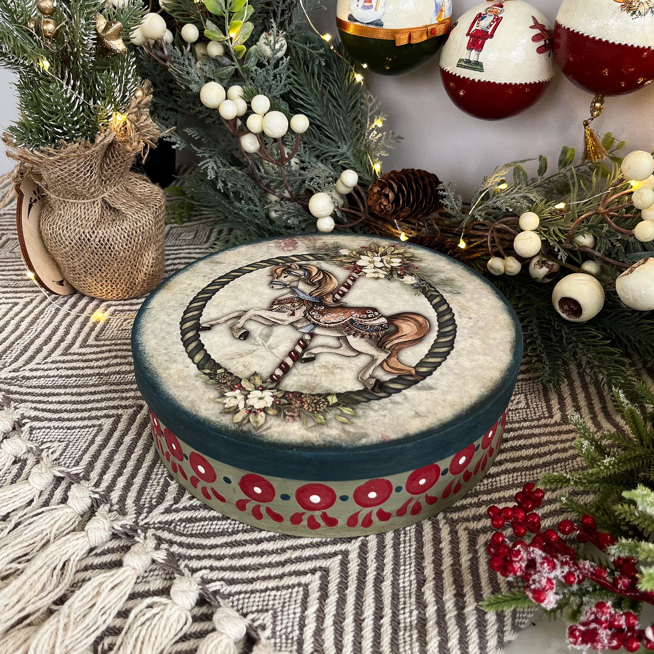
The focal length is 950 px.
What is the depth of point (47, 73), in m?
0.611
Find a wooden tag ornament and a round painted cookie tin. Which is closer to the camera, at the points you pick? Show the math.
Wooden tag ornament: at (35, 240), depth ≈ 69.1 cm
Round painted cookie tin: at (325, 381), depth ≈ 51.9 cm
Comparison: 51.9 < 69.1
Answer: round painted cookie tin
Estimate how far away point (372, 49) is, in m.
0.658
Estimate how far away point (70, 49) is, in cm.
61.8
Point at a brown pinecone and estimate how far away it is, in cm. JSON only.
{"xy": [404, 194], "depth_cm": 66.0}
